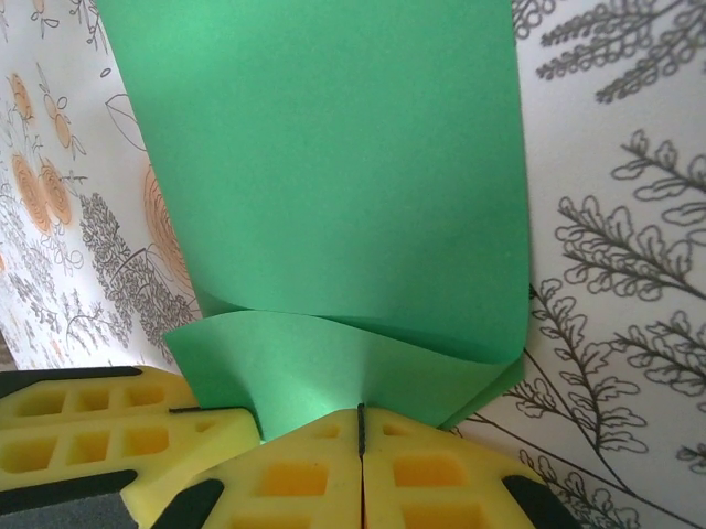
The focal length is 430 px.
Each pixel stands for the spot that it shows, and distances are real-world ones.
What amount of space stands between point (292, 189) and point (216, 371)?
6.4 centimetres

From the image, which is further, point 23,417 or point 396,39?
point 23,417

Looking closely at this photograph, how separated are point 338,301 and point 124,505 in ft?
0.204

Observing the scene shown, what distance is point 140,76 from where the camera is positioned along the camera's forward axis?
0.109m

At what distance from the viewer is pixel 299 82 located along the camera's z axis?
76 mm

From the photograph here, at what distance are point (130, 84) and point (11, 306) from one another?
0.377 metres

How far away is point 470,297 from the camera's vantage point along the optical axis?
6.7 cm

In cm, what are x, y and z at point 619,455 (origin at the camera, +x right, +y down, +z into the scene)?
(3.7, 2.7, 6.0)

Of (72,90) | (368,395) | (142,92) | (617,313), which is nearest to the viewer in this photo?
(617,313)

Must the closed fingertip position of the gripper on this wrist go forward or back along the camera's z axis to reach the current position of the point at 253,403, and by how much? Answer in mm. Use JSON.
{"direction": "forward", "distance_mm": 30}

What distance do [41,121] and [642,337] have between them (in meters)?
0.208

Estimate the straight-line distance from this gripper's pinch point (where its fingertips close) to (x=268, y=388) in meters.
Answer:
0.033

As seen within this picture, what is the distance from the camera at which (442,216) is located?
66 millimetres

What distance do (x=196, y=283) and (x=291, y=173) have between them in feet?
0.185

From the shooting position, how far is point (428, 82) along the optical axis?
6.0cm

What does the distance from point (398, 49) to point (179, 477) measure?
0.329 ft

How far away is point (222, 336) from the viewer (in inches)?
4.72

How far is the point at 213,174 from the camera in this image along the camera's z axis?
0.333 ft

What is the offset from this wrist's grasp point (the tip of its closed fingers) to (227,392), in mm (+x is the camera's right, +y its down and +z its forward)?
(-38, 1, 29)

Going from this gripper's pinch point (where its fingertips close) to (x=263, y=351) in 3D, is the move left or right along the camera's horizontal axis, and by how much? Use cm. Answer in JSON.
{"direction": "left", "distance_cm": 2.5}

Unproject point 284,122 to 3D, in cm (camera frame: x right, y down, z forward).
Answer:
(-1.4, -2.7, 8.1)

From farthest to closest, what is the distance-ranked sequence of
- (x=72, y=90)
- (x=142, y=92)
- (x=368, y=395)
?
(x=72, y=90)
(x=142, y=92)
(x=368, y=395)

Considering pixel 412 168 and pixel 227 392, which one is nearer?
pixel 412 168

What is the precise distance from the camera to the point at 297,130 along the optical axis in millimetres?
80

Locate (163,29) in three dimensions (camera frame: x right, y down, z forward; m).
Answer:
(-0.043, -0.052, 0.095)

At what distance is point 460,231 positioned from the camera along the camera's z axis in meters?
0.065

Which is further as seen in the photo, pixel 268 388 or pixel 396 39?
pixel 268 388
